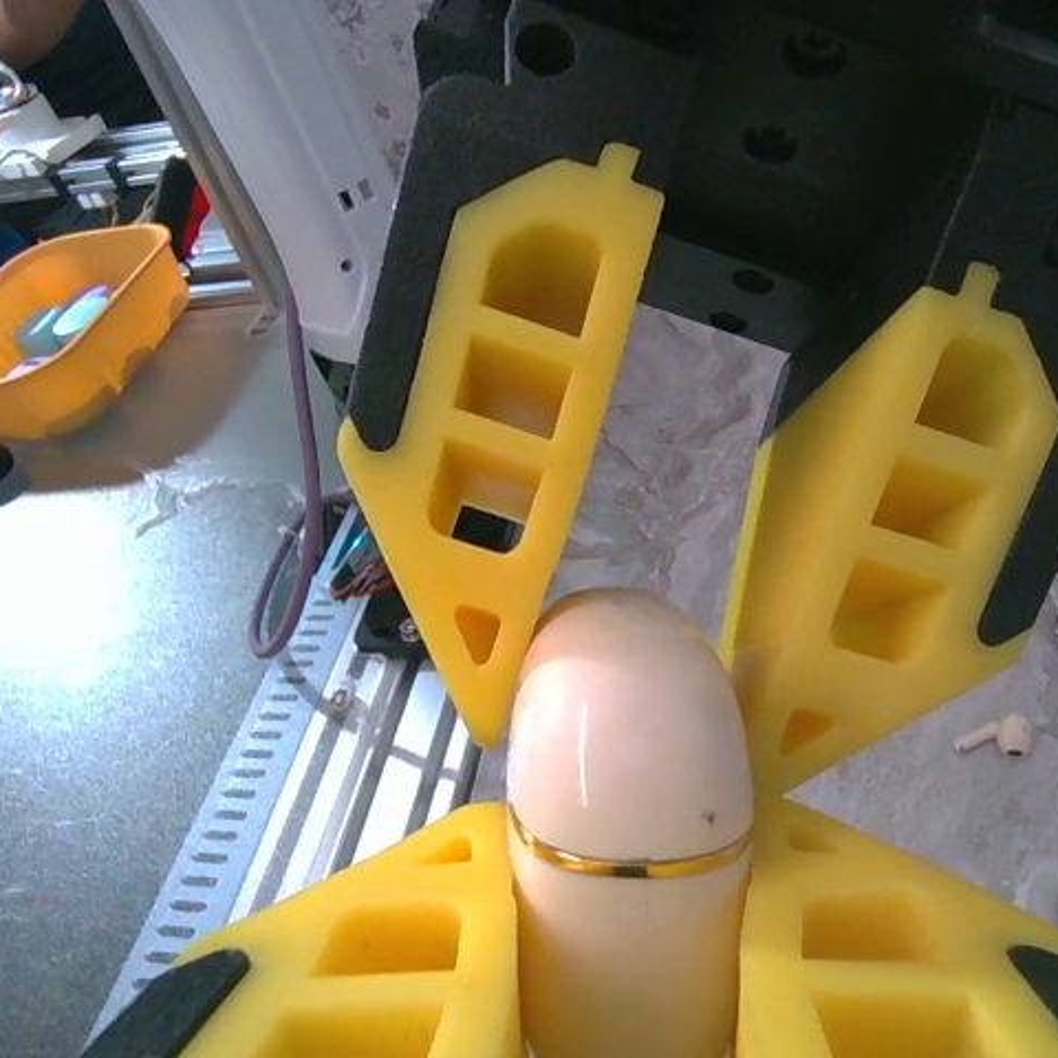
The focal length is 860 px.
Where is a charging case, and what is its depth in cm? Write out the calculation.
Pixel: (631, 761)
Endpoints: (508, 823), (752, 823)
Apparent span = 752 - 508 = 244 px
Physical span ≈ 2.1 cm
Depth = focal length × physical span / apparent span = 860 × 2.1 / 244 = 7.4 cm
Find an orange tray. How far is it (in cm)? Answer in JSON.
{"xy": [38, 331], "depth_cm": 79.1}
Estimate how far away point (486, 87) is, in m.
0.080
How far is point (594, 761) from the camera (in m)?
0.073
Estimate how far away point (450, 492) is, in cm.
8.9
